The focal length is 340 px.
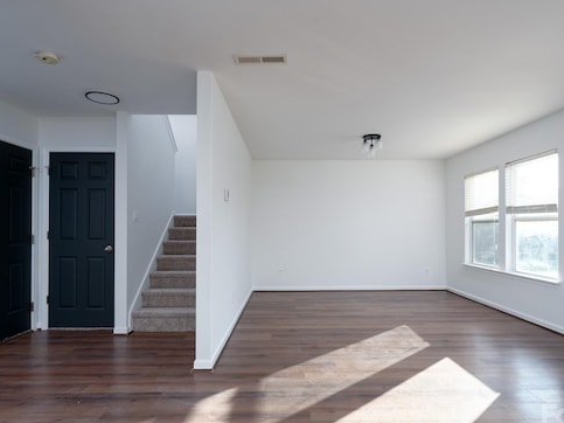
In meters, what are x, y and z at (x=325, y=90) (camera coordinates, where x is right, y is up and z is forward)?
(0.41, 1.14, 3.23)

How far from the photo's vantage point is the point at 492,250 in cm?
509

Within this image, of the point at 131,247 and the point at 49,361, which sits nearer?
the point at 49,361

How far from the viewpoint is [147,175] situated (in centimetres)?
465

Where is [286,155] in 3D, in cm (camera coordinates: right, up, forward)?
(9, 99, 611)

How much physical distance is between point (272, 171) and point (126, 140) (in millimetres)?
2947

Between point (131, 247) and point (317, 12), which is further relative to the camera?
point (131, 247)

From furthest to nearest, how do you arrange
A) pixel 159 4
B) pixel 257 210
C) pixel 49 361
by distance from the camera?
pixel 257 210, pixel 49 361, pixel 159 4

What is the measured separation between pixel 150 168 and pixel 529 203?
16.5 ft

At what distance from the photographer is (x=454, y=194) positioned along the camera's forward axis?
605 centimetres

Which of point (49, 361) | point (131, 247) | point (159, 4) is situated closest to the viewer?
point (159, 4)

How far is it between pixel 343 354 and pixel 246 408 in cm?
124

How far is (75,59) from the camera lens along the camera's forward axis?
2.68 metres

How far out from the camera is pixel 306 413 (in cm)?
213

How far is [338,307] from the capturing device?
16.4 feet

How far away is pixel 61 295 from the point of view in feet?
13.3

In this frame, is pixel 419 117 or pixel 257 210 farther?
pixel 257 210

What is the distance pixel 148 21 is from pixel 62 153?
2711 millimetres

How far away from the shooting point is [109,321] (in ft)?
13.2

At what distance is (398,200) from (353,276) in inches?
66.4

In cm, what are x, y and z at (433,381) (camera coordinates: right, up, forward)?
(117, -132, 254)

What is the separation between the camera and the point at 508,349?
3.20 meters

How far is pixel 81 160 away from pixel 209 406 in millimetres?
3315
